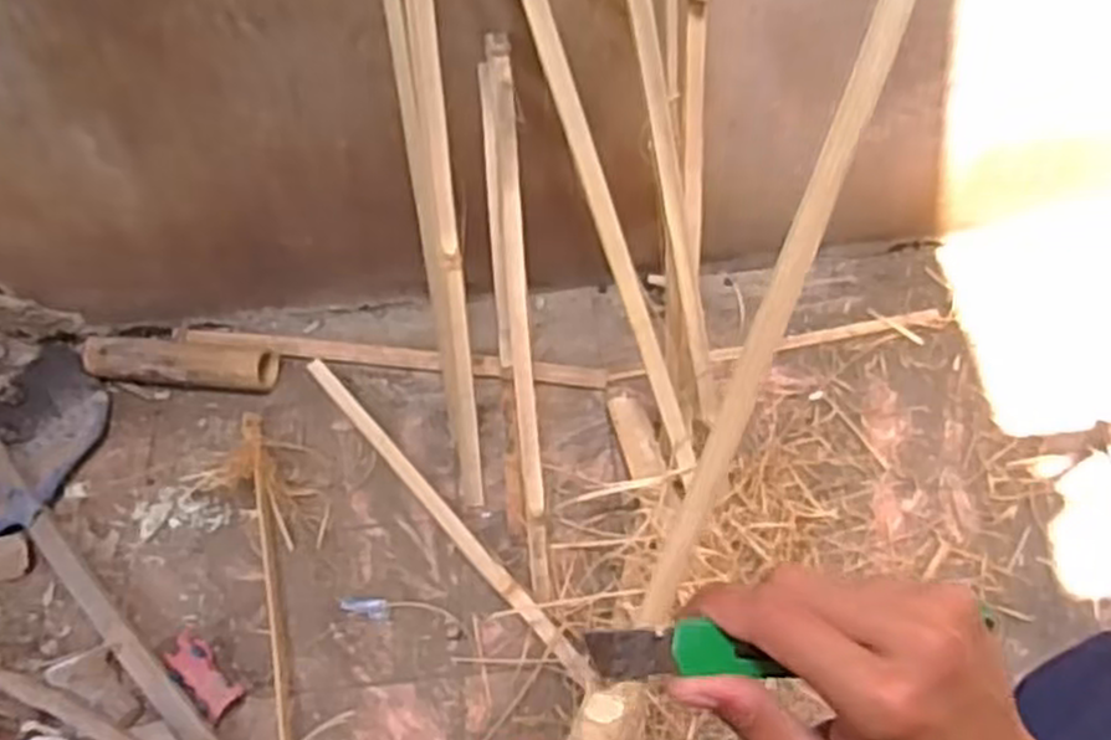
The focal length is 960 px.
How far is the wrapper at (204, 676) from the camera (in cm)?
106.4
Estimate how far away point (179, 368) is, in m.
1.257
